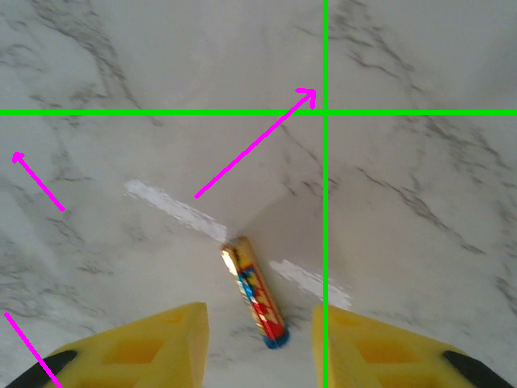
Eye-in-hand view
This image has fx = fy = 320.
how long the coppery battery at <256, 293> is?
40 mm
